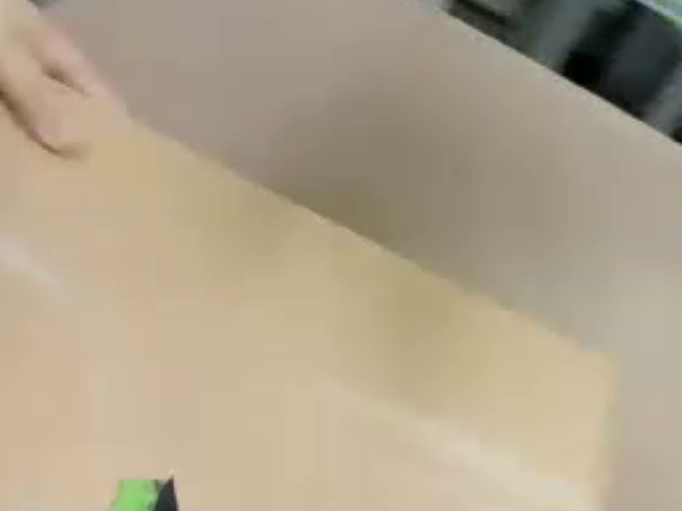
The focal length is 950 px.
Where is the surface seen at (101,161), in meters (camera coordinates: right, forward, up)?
(-0.111, 0.428, 0.043)

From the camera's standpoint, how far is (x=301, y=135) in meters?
0.67

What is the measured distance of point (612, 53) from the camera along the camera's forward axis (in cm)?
190.8

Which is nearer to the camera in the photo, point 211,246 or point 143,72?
point 211,246

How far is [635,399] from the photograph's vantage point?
62.2 cm

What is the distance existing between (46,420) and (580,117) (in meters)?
0.64

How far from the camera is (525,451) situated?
16.30 inches

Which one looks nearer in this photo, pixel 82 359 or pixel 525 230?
pixel 82 359

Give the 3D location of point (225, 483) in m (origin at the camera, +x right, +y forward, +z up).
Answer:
(-0.044, 0.346, -0.085)

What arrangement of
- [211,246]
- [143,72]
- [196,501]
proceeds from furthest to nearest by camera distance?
[143,72], [211,246], [196,501]

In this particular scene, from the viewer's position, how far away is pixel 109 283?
1.258ft

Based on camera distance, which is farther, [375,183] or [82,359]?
[375,183]

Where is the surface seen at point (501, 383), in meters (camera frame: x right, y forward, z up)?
(0.074, 0.434, -0.060)

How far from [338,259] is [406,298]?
3.7 cm

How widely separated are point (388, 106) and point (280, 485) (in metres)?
0.44

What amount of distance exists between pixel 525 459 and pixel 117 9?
46.7cm

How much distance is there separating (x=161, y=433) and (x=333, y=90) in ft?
1.41

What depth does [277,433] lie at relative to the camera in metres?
0.37

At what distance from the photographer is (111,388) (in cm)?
35.2

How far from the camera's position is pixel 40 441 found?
0.33 m

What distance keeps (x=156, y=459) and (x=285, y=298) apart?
4.07 inches

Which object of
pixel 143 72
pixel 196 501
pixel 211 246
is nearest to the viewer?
pixel 196 501

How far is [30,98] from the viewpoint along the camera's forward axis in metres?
0.43
